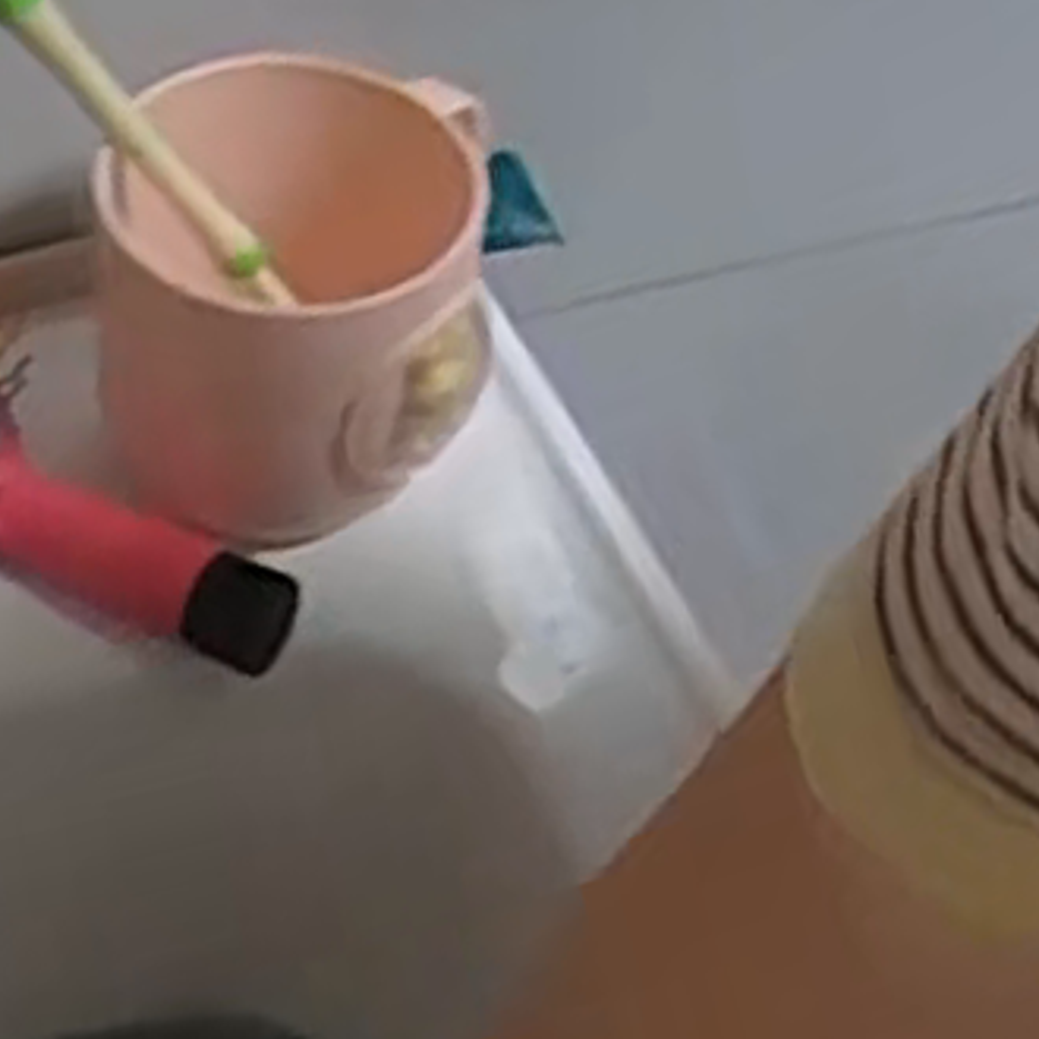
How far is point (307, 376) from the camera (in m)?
0.471
